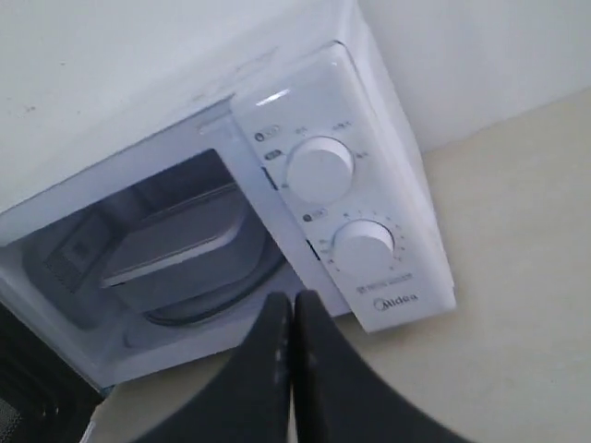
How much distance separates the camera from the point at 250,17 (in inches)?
23.04

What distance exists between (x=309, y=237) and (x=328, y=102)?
0.11 metres

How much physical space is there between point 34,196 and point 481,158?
19.54 inches

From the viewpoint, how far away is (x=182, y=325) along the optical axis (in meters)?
0.50

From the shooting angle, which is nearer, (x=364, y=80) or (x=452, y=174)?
(x=364, y=80)

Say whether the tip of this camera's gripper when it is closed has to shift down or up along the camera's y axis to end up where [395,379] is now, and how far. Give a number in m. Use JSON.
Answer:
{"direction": "down", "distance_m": 0.110}

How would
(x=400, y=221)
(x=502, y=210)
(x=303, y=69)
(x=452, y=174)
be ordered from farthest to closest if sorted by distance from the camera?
(x=452, y=174) → (x=502, y=210) → (x=400, y=221) → (x=303, y=69)

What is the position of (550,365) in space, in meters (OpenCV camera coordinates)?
(0.175, 0.112, 0.314)

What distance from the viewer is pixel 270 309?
103 millimetres

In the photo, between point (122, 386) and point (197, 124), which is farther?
point (122, 386)

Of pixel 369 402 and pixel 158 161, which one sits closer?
pixel 369 402

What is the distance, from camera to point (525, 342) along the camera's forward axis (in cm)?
33.8

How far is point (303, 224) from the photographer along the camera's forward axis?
34.3 cm

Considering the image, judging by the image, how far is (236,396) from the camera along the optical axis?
71 mm

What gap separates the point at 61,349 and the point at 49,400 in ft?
0.17

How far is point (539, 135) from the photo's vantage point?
553 mm

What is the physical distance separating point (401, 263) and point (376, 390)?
0.939ft

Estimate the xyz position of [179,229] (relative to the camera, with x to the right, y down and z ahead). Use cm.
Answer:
(-14.2, 3.3, 56.4)

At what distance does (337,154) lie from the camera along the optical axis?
0.29m

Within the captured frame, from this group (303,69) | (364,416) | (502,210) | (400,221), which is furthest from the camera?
(502,210)

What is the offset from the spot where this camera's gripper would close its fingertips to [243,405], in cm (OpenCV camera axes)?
(-0.7, -0.2, -5.2)

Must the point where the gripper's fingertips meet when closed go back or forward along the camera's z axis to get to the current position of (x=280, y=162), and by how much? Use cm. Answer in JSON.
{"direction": "forward", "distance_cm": 19.8}

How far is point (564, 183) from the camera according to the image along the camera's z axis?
461mm

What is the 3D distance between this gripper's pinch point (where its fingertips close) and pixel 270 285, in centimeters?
35.9

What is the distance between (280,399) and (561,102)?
64.0cm

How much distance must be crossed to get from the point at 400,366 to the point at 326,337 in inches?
12.34

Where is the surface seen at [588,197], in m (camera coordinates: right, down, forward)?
(0.274, -0.004, 0.427)
